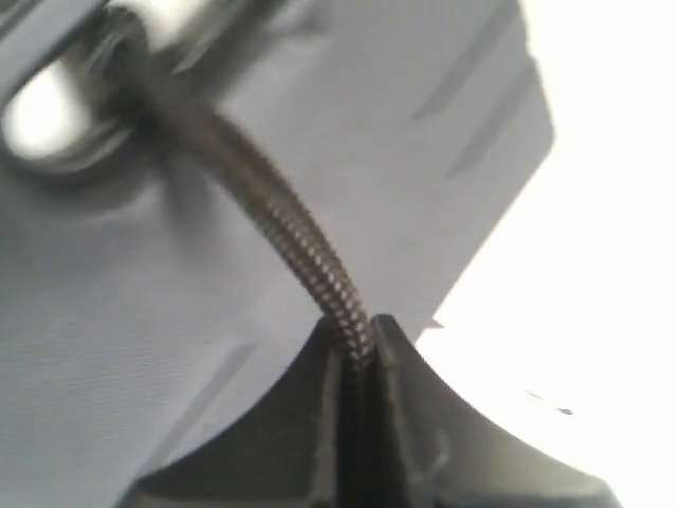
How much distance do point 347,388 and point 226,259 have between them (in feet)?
0.325

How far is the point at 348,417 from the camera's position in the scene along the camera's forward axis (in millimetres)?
96

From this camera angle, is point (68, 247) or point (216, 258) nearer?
point (68, 247)

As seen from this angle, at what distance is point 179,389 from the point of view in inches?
7.33

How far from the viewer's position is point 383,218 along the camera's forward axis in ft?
0.768

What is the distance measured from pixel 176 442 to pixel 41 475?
0.044 metres

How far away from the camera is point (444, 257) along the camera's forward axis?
27.2 cm

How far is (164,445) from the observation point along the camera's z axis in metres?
0.189

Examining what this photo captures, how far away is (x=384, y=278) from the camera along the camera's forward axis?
0.245 meters

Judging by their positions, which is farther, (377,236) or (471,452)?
(377,236)

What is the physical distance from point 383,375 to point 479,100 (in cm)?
20.0

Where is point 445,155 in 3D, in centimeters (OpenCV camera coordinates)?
(5.2, -3.6, 25.1)

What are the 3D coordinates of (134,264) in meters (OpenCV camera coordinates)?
(-0.062, 0.010, 0.162)

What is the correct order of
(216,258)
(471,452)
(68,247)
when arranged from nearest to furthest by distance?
1. (471,452)
2. (68,247)
3. (216,258)

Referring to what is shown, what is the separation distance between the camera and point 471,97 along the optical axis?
0.252 metres

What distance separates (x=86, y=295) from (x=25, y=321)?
0.054ft

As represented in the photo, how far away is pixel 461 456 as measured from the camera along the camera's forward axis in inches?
2.44

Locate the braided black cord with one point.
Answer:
(266, 206)
